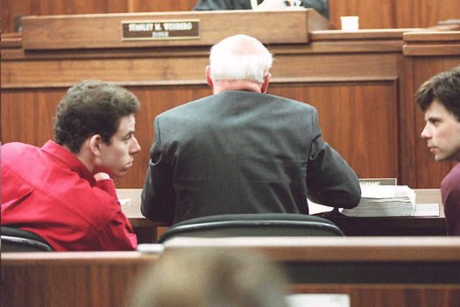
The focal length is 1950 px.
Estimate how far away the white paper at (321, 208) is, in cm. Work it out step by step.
Edges: (307, 200), (333, 209)
Actual size ≈ 9.7 cm
Size in the image = √((333 - 307)² + (209 - 200)²) = 28 px
Depth = focal length · actual size / size in the image = 1950 · 9.7 / 28 = 675.5 cm
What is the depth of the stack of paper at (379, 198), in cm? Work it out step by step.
Edges: (343, 209), (415, 208)
Actual size ≈ 23.1 cm
Size in the image = √((415 - 343)² + (209 - 208)²) = 72 px
Depth = focal length · actual size / size in the image = 1950 · 23.1 / 72 = 625.6 cm
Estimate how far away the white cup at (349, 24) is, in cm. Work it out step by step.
Edges: (340, 23), (359, 23)
Actual size ≈ 10.7 cm
Size in the image = 359 - 340 = 19 px
Depth = focal length · actual size / size in the image = 1950 · 10.7 / 19 = 1098.2 cm
